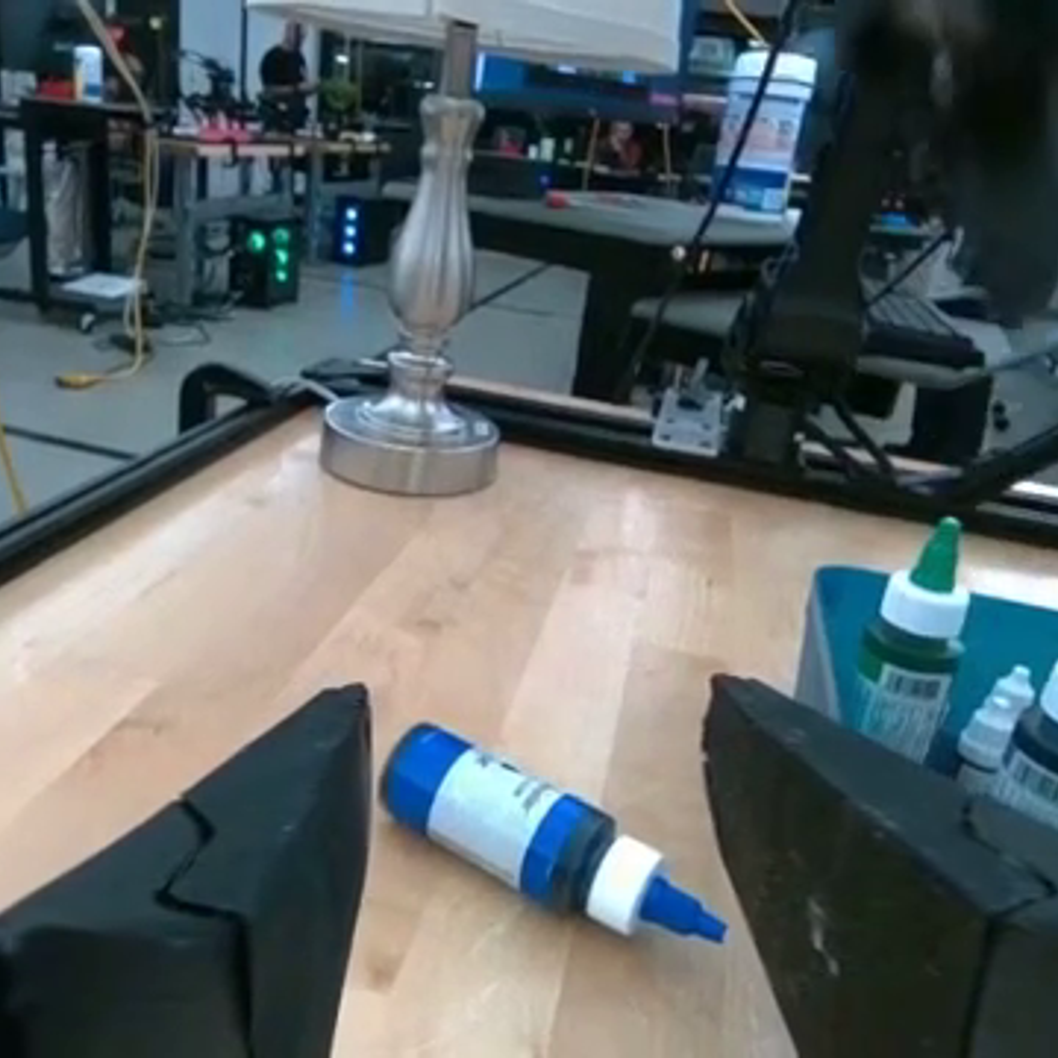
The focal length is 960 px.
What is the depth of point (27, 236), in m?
3.753
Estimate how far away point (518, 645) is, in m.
0.459
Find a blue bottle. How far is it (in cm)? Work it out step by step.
Position in the image: (465, 797)
Endpoints: (530, 897), (579, 800)
Span in pixels = sqrt((579 - 530)**2 + (897 - 800)**2) = 109 px
Real span ~ 3.4 cm
Distance from the camera = focal length * real span / span in pixels = 960 * 3.4 / 109 = 29.9 cm
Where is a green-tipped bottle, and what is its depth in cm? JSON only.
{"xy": [909, 645], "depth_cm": 32.8}
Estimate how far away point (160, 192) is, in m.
3.825
